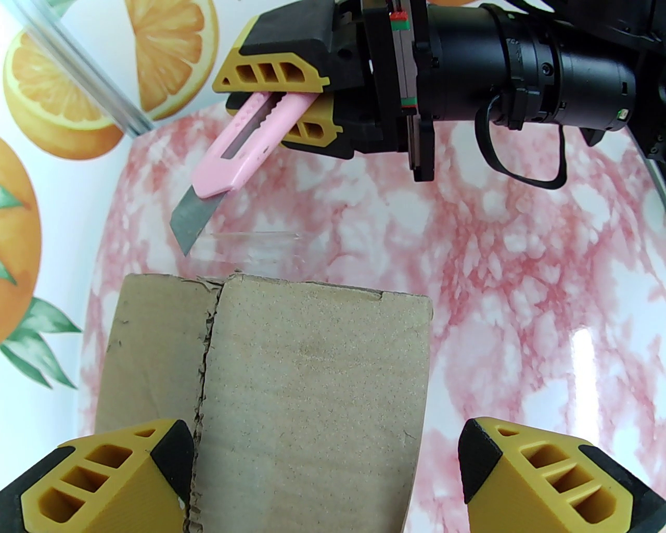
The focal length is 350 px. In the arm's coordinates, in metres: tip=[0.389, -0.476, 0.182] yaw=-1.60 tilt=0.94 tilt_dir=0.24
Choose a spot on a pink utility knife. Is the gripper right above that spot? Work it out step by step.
Pink utility knife: at (267, 117)
Going straight down, the gripper lands at: (305, 430)
Gap right in the picture ≈ -0.012 m
Gap up in the picture ≈ 0.113 m
Picture right, in the arm's axes = (cos(yaw), sin(yaw)) = (cos(-1.60), sin(-1.60)) = (-0.029, -1.000)
Picture up, in the arm's axes = (-sin(yaw), cos(yaw)) = (1.000, -0.029)
Move = gap right × picture right + gap up × picture up = -0.012 × (-0.029, -1.000) + 0.113 × (1.000, -0.029) = (0.113, 0.009) m
New position = tip + move = (0.389, -0.476) + (0.113, 0.009) = (0.502, -0.467) m
Length of the move = √(0.113² + 0.009²) = 0.113 m
Lined up (within 0.02 m)? 0.113 ≥ 0.02, so no
